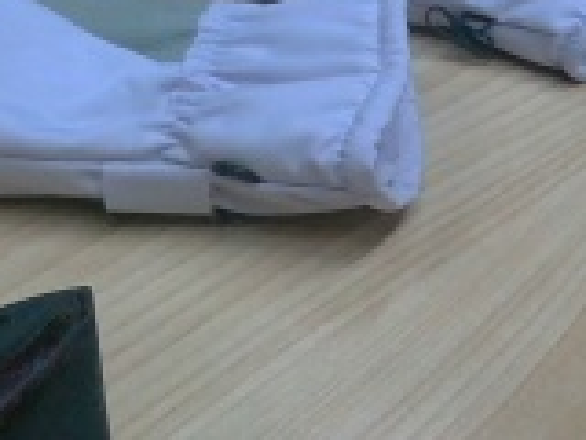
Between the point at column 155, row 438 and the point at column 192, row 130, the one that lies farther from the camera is the point at column 192, row 130.
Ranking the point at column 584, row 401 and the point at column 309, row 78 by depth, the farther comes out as the point at column 309, row 78.
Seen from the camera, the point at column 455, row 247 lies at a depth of 20.9 cm.
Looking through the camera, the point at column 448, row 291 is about 19.4 cm away.
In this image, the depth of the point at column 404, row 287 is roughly 19.5 cm.
